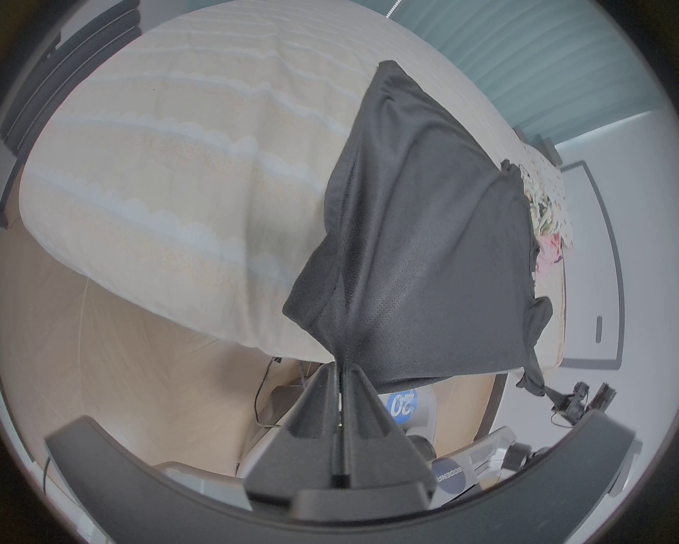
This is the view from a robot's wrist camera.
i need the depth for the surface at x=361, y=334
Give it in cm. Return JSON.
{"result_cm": 13.4}
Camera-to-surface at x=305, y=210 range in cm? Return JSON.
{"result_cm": 13.2}
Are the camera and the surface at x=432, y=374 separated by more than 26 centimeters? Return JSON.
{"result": false}
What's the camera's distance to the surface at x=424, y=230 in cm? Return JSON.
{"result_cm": 16.4}
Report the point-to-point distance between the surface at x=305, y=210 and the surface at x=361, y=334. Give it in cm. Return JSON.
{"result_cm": 10.2}
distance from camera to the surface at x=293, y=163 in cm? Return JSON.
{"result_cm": 13.2}
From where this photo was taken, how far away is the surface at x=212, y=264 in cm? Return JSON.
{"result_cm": 10.6}
